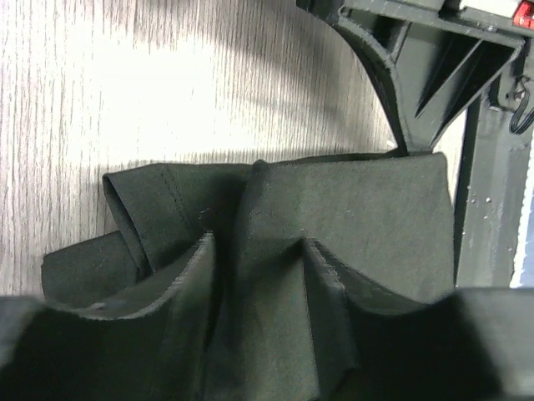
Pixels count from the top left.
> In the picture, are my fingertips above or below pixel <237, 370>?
Above.
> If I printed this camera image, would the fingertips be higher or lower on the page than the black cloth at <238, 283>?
Higher.
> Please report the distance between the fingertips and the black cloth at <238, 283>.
21 mm.
